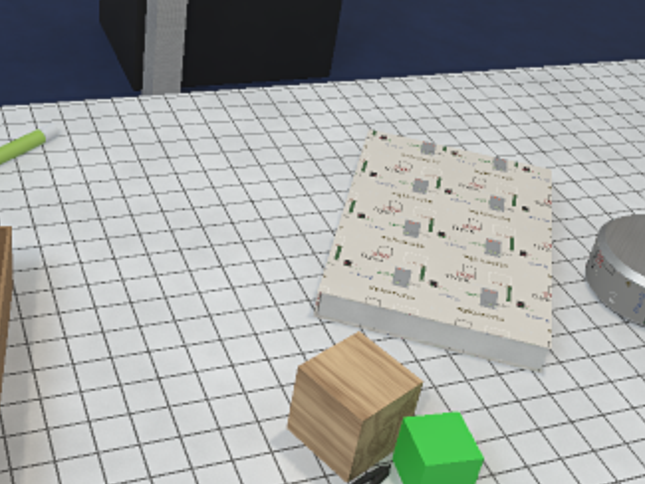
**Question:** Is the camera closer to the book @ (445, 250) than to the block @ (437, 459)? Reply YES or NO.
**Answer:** NO

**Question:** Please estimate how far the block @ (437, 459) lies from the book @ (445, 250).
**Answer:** 183 millimetres

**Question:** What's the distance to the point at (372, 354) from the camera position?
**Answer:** 517 millimetres

